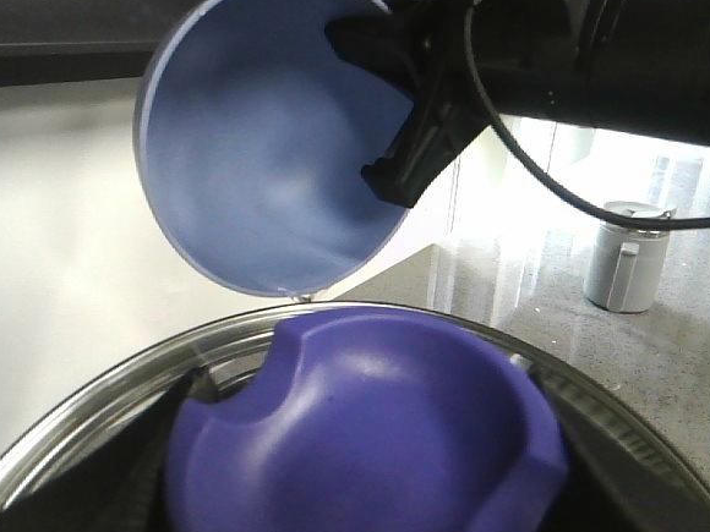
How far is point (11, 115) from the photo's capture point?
0.39 meters

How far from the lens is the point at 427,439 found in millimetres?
99

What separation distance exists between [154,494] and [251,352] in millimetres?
134

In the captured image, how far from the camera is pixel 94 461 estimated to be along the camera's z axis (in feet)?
0.26

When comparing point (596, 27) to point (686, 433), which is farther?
point (686, 433)

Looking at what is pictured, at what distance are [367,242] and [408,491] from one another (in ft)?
0.74

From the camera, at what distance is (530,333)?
716 mm

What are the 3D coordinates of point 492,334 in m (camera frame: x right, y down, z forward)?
(0.053, 0.026, 0.233)

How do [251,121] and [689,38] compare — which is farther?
[251,121]

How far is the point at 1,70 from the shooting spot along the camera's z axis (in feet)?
1.05

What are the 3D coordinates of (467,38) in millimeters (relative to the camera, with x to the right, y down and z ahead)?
(42, -85, 222)

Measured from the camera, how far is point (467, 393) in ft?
0.34

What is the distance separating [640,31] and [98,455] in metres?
0.20

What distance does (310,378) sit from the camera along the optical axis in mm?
102

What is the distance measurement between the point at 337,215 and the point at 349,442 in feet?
0.75

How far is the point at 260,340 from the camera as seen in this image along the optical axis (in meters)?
0.23

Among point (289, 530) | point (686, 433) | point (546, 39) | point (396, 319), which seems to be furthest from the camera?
point (686, 433)

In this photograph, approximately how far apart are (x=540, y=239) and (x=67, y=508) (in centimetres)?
96.8

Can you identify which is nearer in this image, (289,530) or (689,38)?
(289,530)

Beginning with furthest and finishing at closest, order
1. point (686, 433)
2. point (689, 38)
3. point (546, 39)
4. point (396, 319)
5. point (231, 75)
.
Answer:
point (686, 433), point (231, 75), point (546, 39), point (689, 38), point (396, 319)

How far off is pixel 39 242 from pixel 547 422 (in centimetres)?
41.9

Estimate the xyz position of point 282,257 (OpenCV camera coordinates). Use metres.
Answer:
(-0.036, -0.004, 0.302)

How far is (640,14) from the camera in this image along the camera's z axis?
0.20 m
